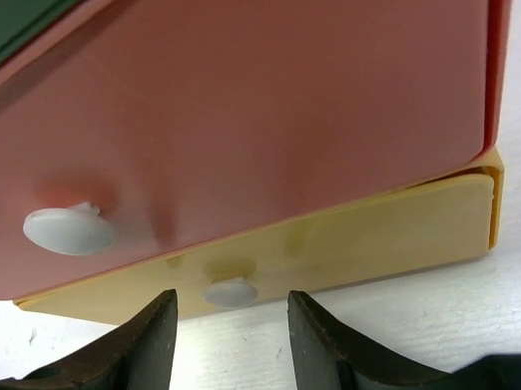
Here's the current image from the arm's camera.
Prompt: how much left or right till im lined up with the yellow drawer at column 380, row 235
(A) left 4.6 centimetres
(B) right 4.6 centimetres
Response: B

